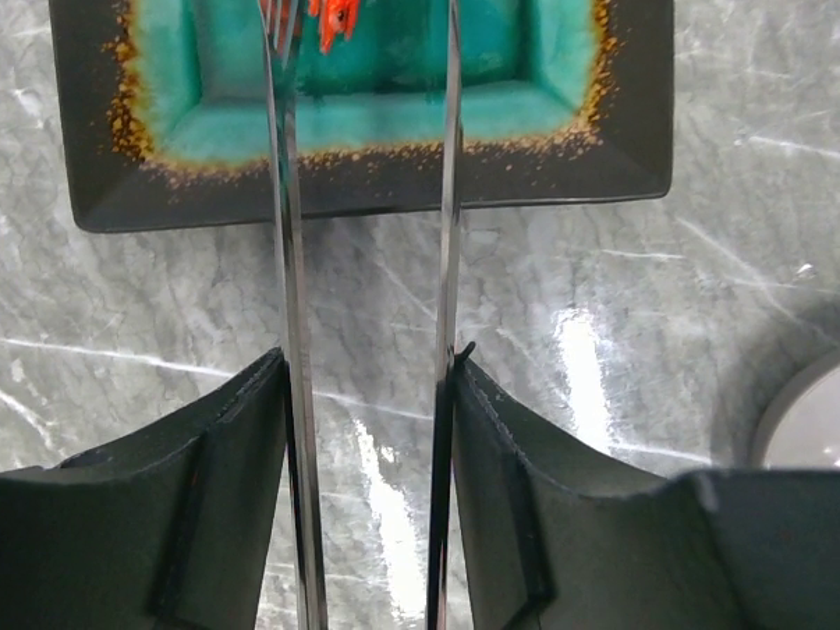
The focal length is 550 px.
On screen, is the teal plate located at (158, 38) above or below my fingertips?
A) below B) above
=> B)
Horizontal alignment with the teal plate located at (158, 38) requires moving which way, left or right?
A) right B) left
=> B)
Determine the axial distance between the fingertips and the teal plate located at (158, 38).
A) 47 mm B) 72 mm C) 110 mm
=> C)
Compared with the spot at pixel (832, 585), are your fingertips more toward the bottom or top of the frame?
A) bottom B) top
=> B)
